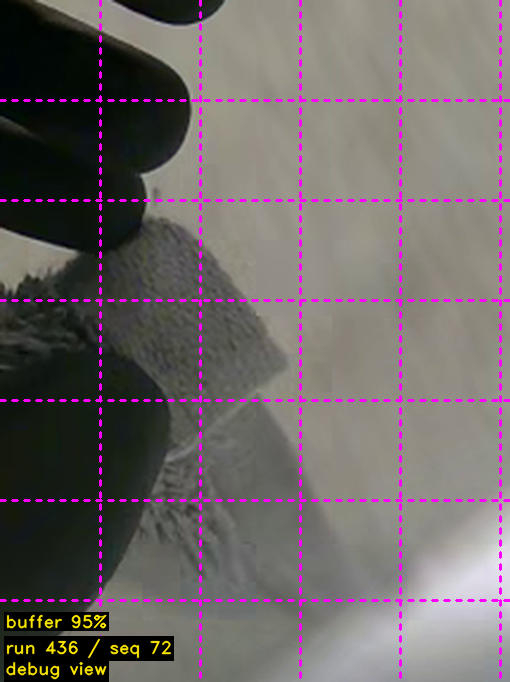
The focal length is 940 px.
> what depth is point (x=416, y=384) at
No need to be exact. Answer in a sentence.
Point (x=416, y=384) sits about 607 mm away.
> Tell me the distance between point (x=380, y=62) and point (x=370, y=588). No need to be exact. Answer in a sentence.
I'd say 335 mm.
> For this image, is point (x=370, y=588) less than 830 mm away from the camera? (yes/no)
Yes.
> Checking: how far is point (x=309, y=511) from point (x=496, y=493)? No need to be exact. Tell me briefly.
Approximately 121 mm.
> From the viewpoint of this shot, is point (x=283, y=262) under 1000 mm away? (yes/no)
Yes.
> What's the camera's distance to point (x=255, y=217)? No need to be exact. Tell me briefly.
About 583 mm.
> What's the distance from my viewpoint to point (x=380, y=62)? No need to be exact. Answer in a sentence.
I'd estimate 572 mm.
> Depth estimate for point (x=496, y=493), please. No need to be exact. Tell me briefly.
Roughly 620 mm.
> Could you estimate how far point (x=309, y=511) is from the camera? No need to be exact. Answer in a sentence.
I'd say 616 mm.
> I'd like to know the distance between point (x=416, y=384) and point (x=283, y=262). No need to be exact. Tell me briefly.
Somewhere around 115 mm.
